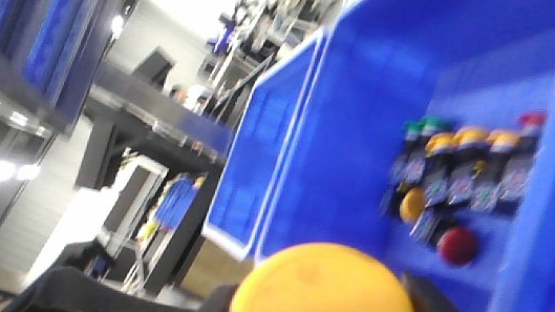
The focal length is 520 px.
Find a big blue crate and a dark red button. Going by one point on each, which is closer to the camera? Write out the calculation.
Big blue crate: at (234, 221), depth ~ 106.5 cm
Dark red button: at (457, 245), depth ~ 50.3 cm
Depths: 50.3 < 106.5
Closer to the camera: dark red button
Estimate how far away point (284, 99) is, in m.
1.088
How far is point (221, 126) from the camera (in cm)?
112.5
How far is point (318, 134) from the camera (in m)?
0.639
